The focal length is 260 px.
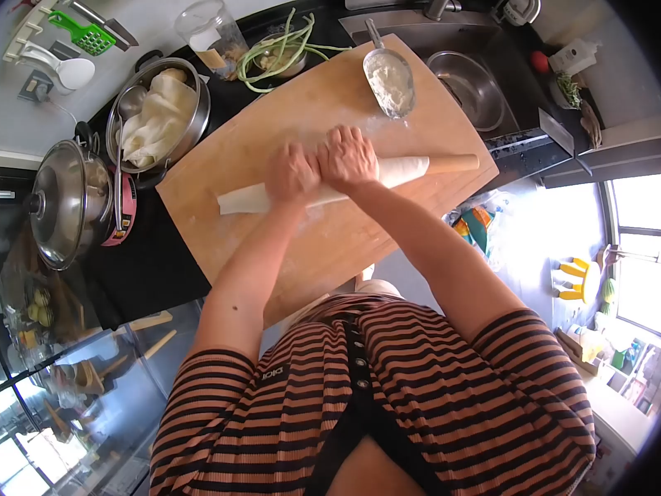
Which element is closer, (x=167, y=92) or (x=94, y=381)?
(x=167, y=92)

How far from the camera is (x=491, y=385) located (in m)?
0.144

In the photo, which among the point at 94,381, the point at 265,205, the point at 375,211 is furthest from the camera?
the point at 94,381

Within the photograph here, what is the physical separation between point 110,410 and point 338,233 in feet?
5.970

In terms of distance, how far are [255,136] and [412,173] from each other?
11.77 inches

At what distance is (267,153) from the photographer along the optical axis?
0.443 m

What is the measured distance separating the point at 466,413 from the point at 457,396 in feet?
0.053

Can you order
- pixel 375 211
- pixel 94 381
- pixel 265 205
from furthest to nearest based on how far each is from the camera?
pixel 94 381 → pixel 265 205 → pixel 375 211

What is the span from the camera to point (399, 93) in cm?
41.9

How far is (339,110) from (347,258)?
0.288 metres

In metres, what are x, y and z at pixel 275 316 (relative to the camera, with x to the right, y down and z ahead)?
(-0.107, 0.137, 0.487)

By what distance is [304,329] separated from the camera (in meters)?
0.288

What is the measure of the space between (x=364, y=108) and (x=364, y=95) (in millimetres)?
32

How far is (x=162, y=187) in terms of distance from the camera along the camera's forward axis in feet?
1.487

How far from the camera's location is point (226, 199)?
422 mm

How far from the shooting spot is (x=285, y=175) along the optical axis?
38.2cm

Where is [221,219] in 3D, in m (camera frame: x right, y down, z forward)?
(-0.209, -0.057, 0.461)

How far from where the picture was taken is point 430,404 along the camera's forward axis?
0.490 ft

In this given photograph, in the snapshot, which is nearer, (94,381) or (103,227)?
(103,227)

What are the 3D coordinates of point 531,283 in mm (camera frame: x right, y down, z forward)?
(1266, 215, 1219)

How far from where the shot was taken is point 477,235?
0.517 m

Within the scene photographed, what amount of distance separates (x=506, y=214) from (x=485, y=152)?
962mm
